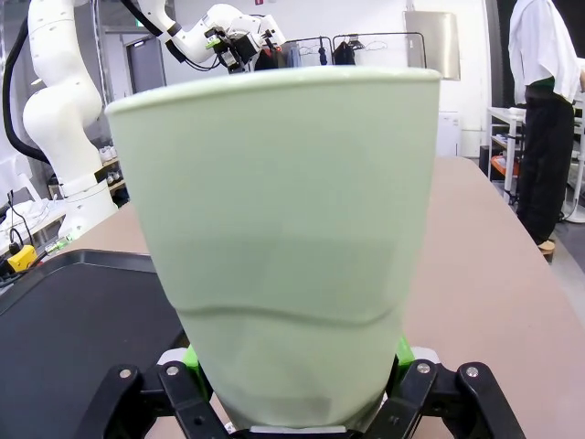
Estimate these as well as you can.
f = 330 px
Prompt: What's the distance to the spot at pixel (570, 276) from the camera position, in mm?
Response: 1416 millimetres.

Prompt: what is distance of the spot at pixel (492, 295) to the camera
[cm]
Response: 22.0 centimetres.

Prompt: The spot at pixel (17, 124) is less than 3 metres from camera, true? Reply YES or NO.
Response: YES.

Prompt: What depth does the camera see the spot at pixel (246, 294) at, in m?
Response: 0.069 metres.

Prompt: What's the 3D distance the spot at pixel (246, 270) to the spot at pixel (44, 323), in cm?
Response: 28.8 centimetres.

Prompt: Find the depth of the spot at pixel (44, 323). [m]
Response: 0.233 metres.

